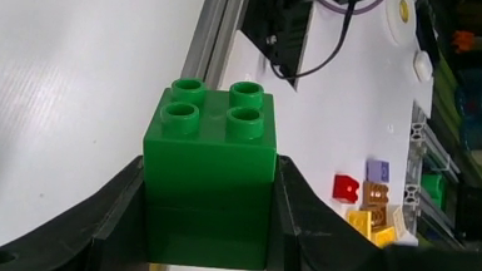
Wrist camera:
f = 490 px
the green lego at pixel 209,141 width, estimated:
31mm
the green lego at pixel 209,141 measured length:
47mm
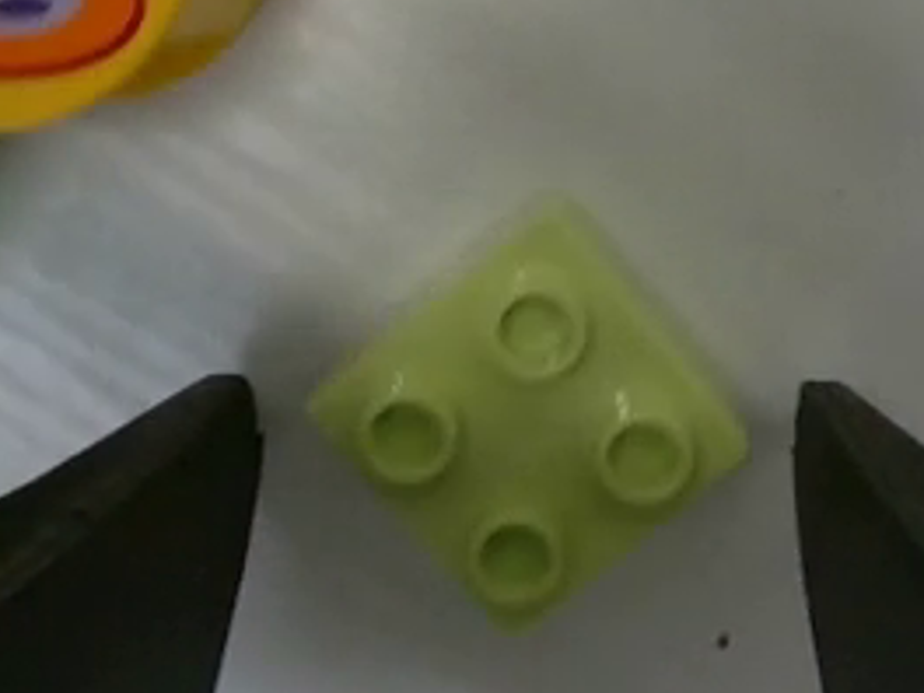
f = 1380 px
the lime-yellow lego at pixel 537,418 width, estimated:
32mm
